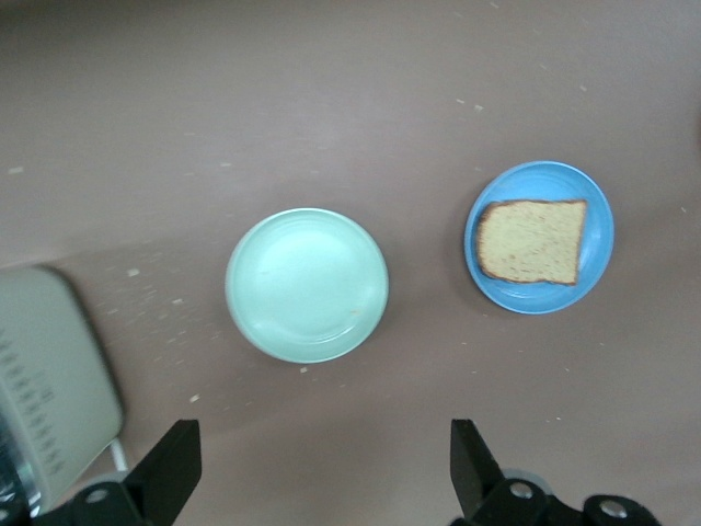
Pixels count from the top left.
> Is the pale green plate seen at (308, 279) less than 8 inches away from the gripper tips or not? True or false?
False.
